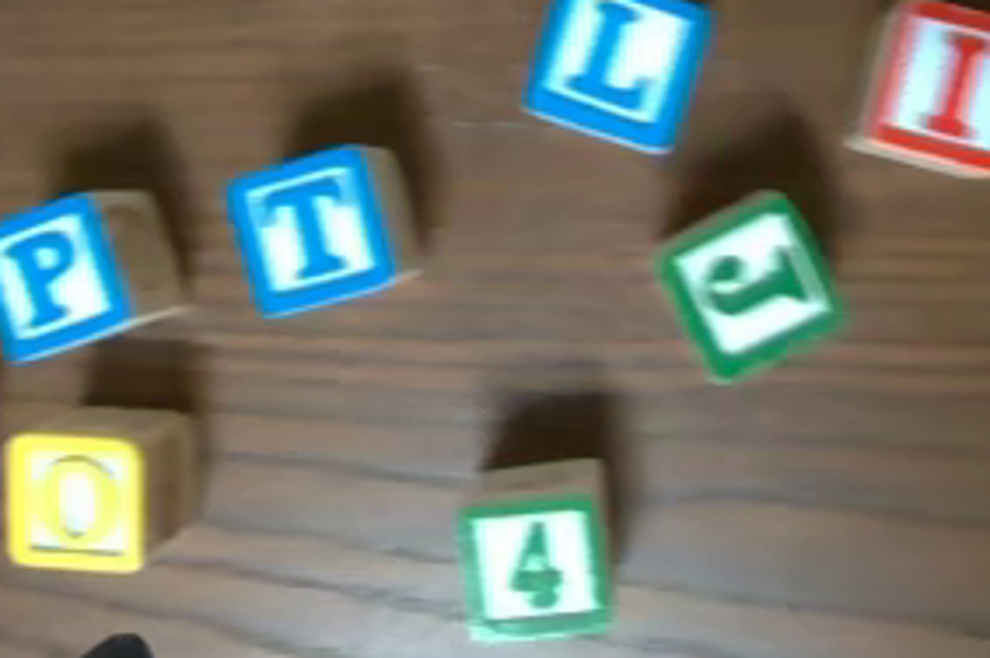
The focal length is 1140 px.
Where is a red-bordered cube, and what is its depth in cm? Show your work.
Location: (963, 64)
Edge pixels: (937, 166), (975, 13)
Apparent size = √((975 − 937)² + (166 − 13)²) = 158 px
Actual size ≈ 3.0 cm
Depth = focal length × actual size ÷ apparent size = 1140 × 3.0 ÷ 158 = 21.6 cm
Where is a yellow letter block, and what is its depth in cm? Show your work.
Location: (99, 460)
Edge pixels: (8, 491), (190, 491)
Apparent size = 190 − 8 = 182 px
Actual size ≈ 3.9 cm
Depth = focal length × actual size ÷ apparent size = 1140 × 3.9 ÷ 182 = 24.4 cm
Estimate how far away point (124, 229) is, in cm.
25.0
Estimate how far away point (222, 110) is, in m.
0.268
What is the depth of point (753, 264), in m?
0.230
